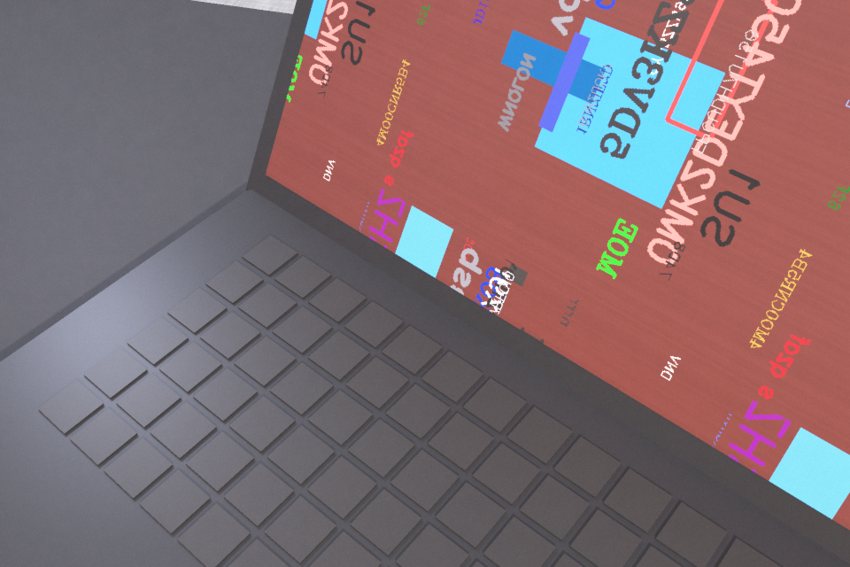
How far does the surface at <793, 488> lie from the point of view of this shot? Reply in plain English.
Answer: The distance from the camera to the surface at <793, 488> is 26.8cm.
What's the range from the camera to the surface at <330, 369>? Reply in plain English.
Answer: The surface at <330, 369> sits 31.2cm from the camera.
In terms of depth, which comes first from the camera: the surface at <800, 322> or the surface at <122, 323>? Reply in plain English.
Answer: Out of the surface at <800, 322> and the surface at <122, 323>, closest to the camera is the surface at <800, 322>.
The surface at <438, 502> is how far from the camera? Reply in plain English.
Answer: The range from the camera to the surface at <438, 502> is 27.8cm.
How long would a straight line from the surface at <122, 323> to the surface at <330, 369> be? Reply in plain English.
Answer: distance from the surface at <122, 323> to the surface at <330, 369> is roughly 8.4cm
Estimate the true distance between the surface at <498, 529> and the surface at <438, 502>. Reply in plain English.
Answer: Taking depth into account, the surface at <498, 529> and the surface at <438, 502> are 2.1cm apart.
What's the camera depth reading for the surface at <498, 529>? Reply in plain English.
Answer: The camera sees the surface at <498, 529> at a depth of 27.2cm.
